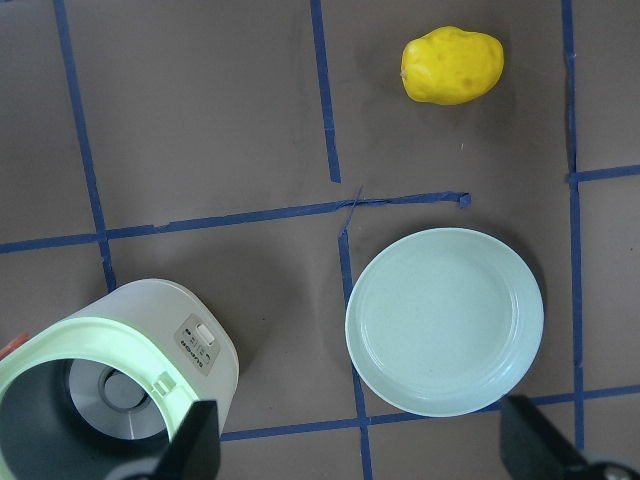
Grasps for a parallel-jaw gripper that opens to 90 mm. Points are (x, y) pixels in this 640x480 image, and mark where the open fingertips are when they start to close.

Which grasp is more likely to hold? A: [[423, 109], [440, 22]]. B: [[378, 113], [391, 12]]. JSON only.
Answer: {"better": "A", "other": "misses"}

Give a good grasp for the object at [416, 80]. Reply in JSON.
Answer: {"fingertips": [[442, 117], [454, 19]]}

